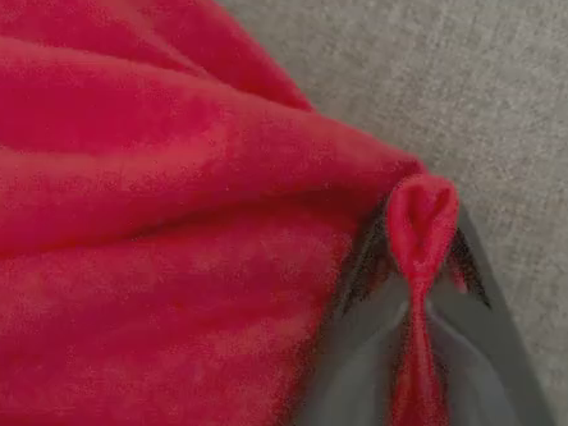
- depth at the surface at (12, 123): 10 cm.
- the surface at (83, 56) depth estimate: 10 cm.
- depth to the surface at (213, 170): 10 cm.
